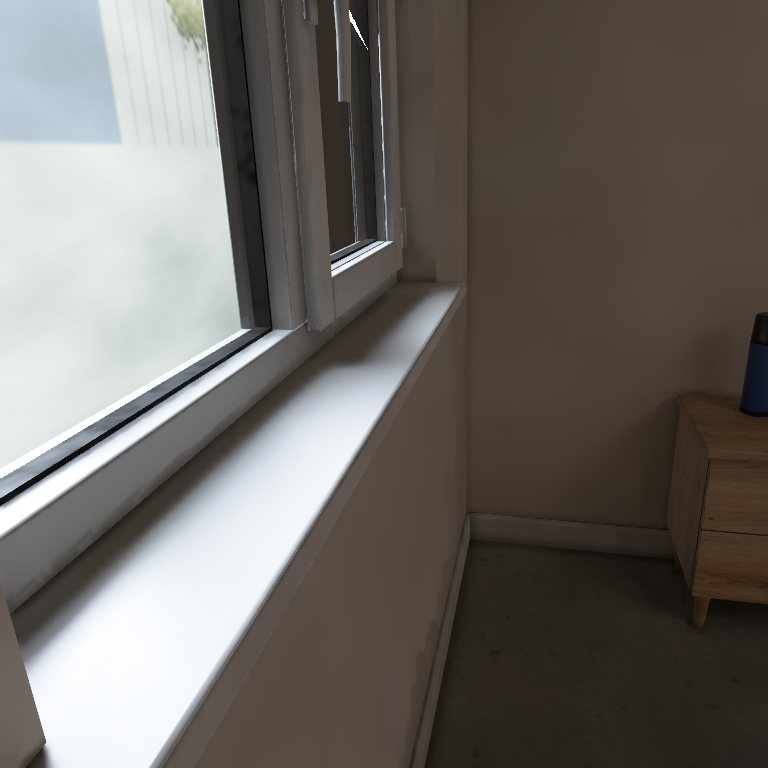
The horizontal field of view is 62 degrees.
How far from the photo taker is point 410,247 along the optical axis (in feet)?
4.34

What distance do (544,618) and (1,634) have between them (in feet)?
5.64

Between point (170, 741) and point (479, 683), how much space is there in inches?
56.57

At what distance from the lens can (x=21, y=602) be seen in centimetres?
38.4

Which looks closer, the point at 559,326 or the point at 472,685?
the point at 472,685

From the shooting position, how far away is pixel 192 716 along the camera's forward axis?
0.30 meters

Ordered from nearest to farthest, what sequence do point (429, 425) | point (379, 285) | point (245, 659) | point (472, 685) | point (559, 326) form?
point (245, 659) < point (379, 285) < point (429, 425) < point (472, 685) < point (559, 326)

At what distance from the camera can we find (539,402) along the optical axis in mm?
1951

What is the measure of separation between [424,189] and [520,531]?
1262 millimetres

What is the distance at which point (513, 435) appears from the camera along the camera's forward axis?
2007mm

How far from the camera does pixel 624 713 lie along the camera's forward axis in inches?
57.60

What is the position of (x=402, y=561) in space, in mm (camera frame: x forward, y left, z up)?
(1097, -32, -308)

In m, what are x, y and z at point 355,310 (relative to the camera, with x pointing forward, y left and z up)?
(1.054, 0.048, 0.123)

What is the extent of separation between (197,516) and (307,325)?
0.41m

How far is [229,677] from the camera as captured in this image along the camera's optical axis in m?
0.34

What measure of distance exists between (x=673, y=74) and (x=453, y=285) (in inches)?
34.13

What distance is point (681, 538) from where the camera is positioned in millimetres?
1755

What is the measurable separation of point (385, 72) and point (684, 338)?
1.16 meters

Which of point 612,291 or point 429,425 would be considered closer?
point 429,425

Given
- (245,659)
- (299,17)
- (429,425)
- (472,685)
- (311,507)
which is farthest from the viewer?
(472,685)

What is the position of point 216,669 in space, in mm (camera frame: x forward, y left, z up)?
(331, 88, -149)

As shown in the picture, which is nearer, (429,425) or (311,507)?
(311,507)

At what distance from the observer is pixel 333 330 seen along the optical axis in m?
0.94
